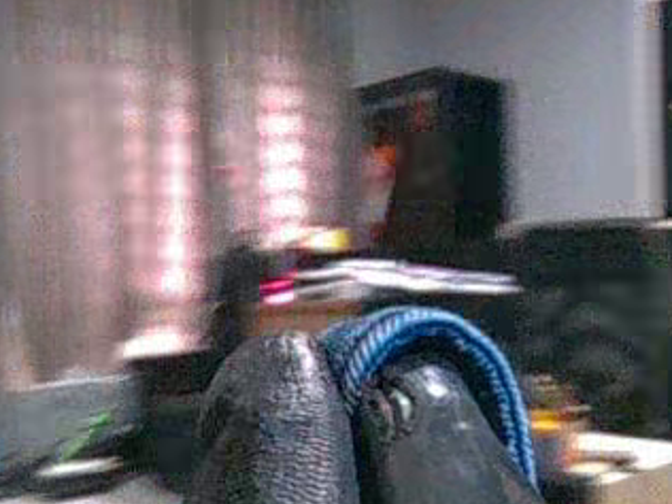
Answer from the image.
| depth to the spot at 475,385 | 0.090 m |
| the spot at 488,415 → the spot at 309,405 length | 0.022 m |
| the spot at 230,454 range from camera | 0.073 m |
